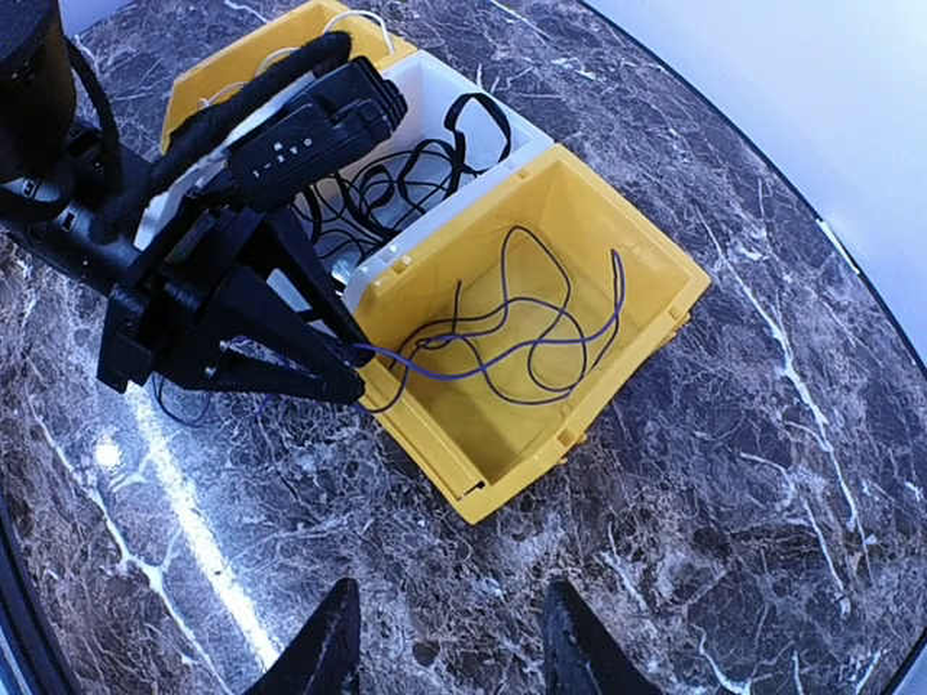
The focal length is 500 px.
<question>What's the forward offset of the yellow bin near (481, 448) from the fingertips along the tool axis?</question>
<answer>173 mm</answer>
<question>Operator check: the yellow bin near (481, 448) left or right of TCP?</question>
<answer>Right</answer>
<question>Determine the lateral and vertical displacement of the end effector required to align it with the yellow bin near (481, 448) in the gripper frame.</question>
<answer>Right: 17 mm / down: 90 mm</answer>
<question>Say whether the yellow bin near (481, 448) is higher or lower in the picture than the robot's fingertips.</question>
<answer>Higher</answer>
